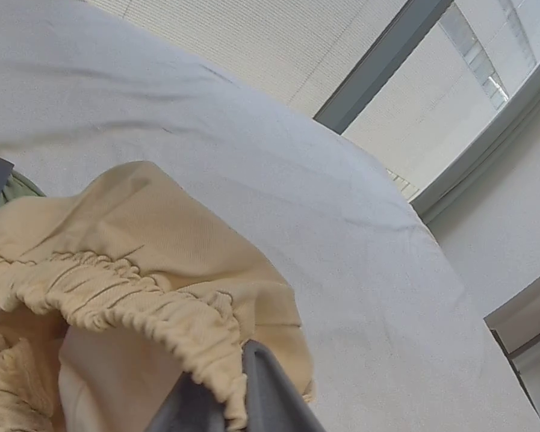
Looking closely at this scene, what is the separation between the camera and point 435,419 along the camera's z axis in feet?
1.571

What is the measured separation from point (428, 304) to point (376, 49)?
3.761 ft

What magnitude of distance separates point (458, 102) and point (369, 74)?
68.5cm

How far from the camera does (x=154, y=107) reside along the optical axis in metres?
0.567

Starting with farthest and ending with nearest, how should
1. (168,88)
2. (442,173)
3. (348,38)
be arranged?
(442,173)
(348,38)
(168,88)

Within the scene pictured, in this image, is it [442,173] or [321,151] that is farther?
[442,173]

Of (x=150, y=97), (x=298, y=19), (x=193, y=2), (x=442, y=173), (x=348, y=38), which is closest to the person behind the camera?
(x=150, y=97)

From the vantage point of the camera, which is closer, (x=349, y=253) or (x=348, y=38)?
(x=349, y=253)

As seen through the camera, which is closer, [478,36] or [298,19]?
[298,19]

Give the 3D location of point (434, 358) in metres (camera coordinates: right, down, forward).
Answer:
(0.354, 0.306, 0.609)

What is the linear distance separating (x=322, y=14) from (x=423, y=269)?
1.060 meters

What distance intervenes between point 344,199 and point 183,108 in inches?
19.78

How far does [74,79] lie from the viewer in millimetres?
449

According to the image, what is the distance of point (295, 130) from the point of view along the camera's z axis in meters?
1.060

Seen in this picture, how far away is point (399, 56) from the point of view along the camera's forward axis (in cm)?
126.0

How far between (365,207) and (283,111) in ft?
1.573

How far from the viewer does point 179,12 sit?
0.971m

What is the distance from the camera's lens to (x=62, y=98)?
40.1 cm

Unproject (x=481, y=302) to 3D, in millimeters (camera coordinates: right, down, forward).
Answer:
(1310, 555, 1744)

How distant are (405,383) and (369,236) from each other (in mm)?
399

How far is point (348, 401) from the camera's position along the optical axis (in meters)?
0.396

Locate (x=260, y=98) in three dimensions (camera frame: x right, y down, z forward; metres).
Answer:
(-0.027, -0.424, 1.077)

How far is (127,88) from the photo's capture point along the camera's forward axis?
21.45 inches
